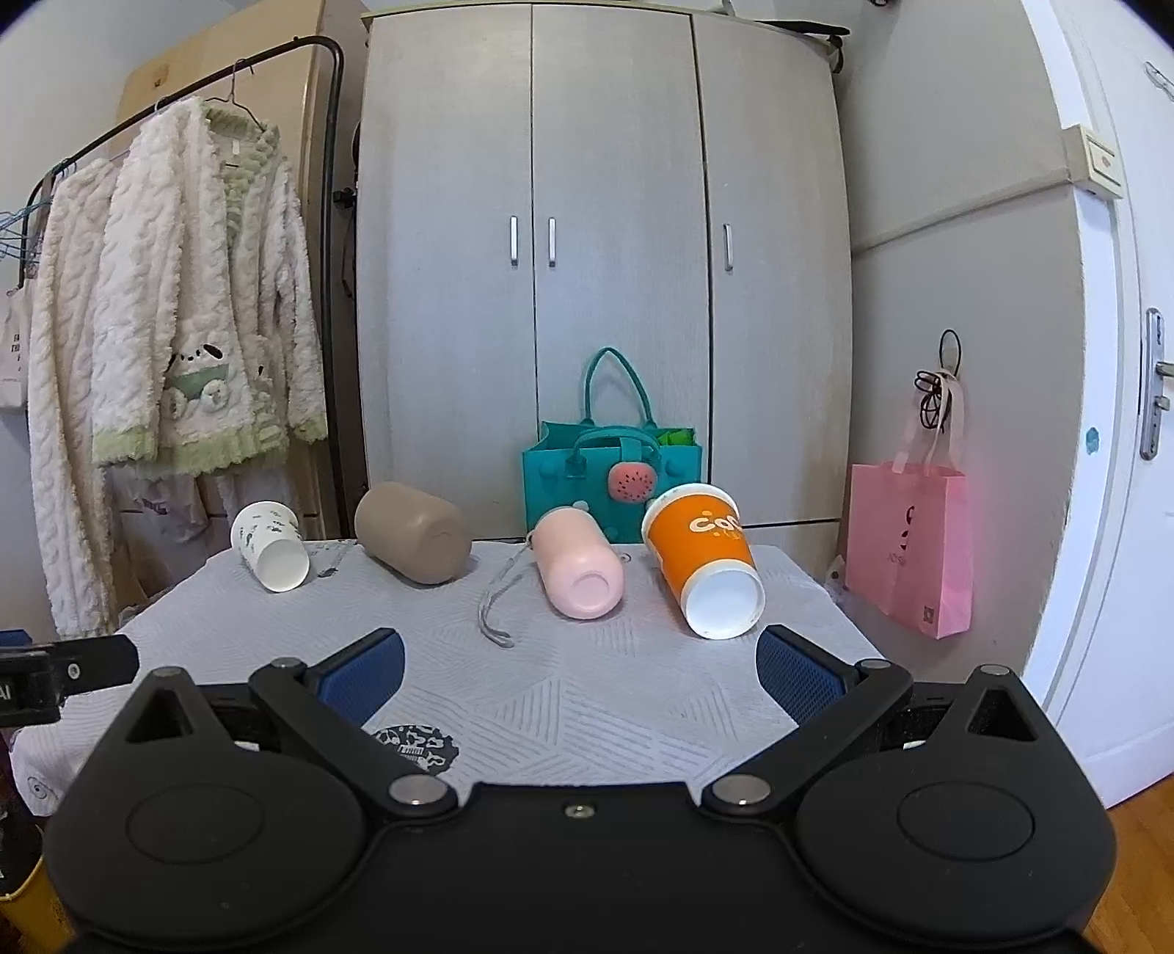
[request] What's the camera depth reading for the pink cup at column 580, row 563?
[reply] 39.1 centimetres
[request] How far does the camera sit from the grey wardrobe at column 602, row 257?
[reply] 98.3 centimetres
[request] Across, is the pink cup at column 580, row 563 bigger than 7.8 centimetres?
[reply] no
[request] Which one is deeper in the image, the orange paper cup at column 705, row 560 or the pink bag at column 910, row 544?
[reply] the pink bag
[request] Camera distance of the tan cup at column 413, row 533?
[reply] 43.9 centimetres
